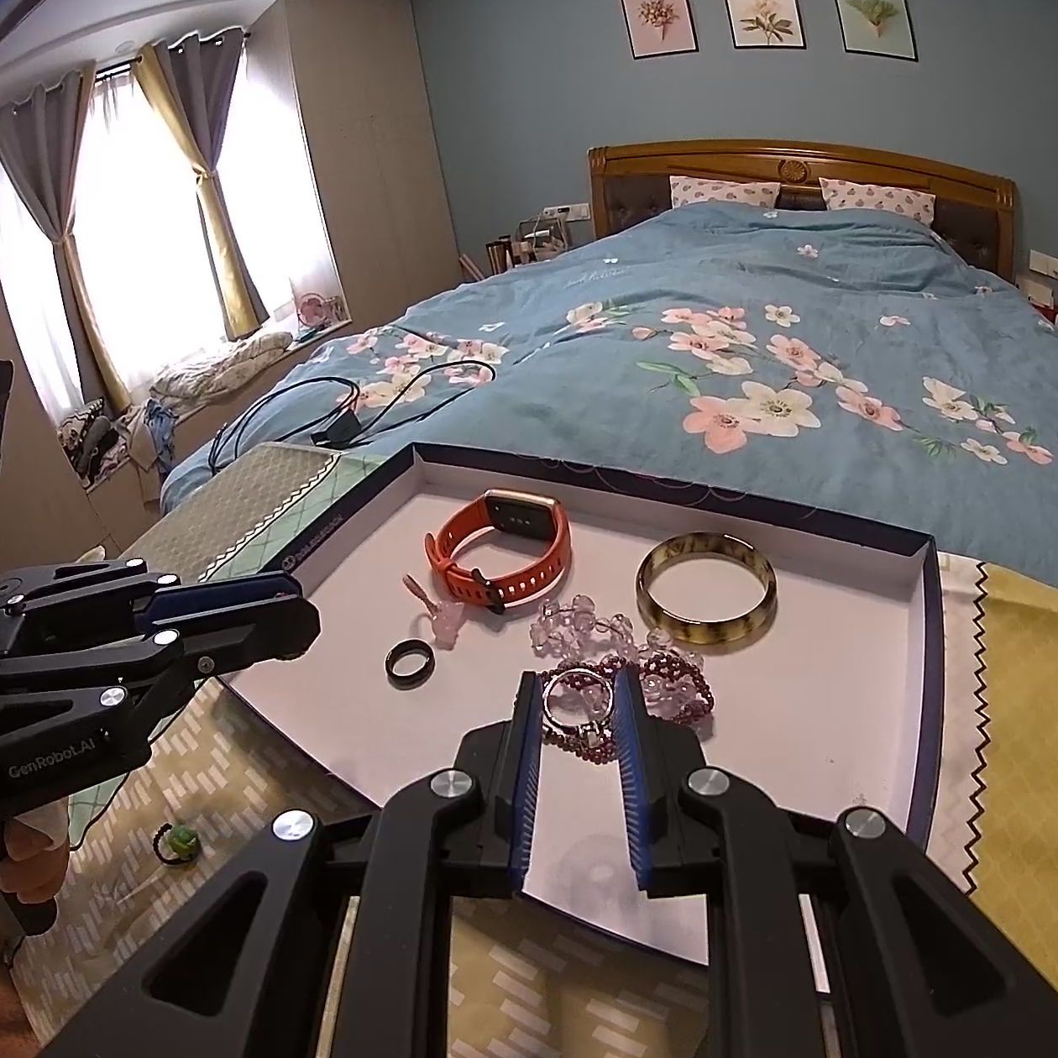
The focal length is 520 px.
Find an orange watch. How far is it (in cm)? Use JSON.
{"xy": [509, 511], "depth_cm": 25.9}
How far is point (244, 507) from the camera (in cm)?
35.4
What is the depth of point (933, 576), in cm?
17.6
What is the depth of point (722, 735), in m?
0.17
